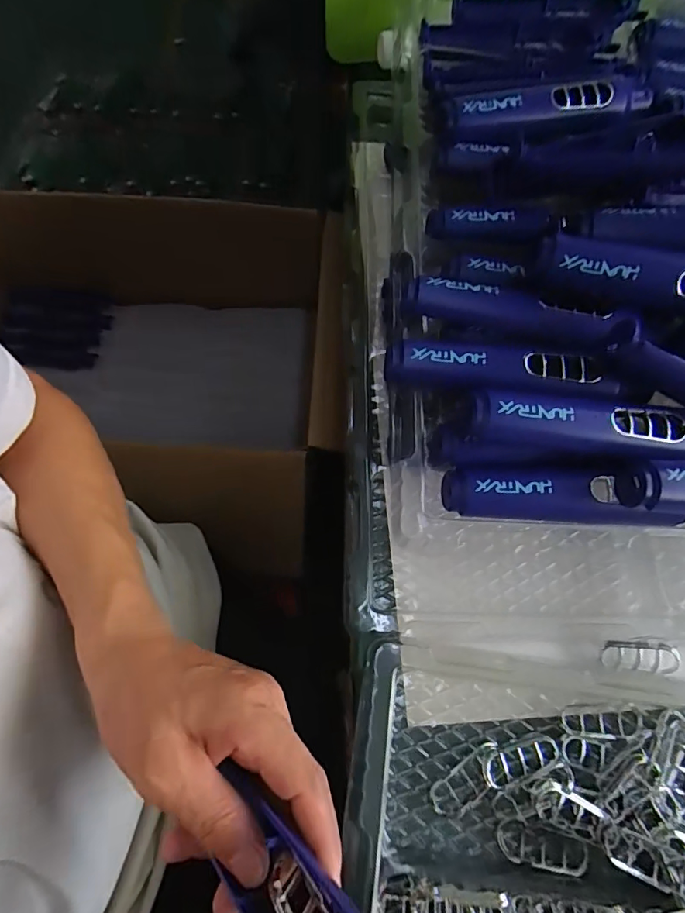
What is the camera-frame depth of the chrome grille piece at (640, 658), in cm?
33.3
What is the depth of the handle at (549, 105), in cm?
38.4
